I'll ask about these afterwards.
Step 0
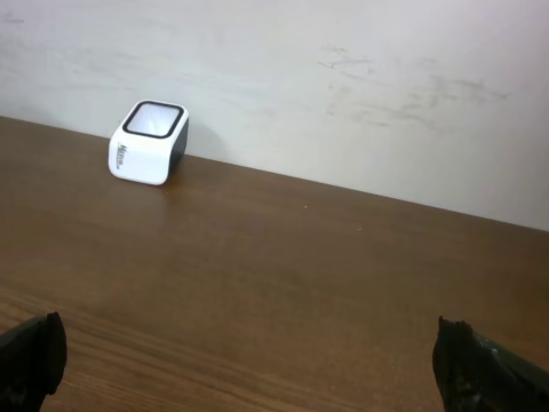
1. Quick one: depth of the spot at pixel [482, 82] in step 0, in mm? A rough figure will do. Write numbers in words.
five hundred thirty-six millimetres
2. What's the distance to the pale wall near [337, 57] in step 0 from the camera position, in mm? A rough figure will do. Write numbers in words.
five hundred forty-three millimetres
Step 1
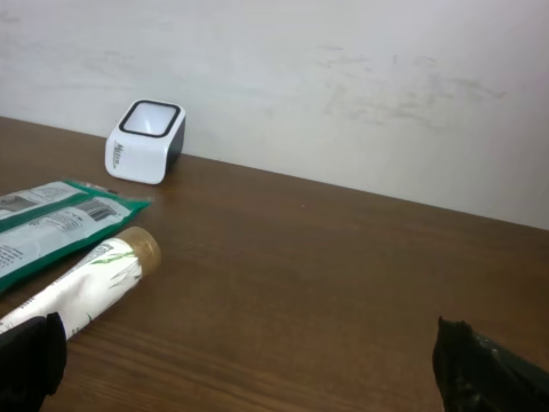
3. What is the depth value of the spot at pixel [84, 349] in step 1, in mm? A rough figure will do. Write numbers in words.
two hundred seventy millimetres
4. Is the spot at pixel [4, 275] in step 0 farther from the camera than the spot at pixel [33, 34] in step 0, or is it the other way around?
the spot at pixel [33, 34] in step 0
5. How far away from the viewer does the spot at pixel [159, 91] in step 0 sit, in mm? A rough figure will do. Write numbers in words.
five hundred ninety-seven millimetres
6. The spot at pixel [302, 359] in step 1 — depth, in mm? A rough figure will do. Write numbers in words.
three hundred five millimetres
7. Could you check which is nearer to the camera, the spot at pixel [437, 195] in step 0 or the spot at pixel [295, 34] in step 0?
the spot at pixel [295, 34] in step 0
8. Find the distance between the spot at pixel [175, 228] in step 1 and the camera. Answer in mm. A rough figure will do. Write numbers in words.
four hundred thirty-six millimetres
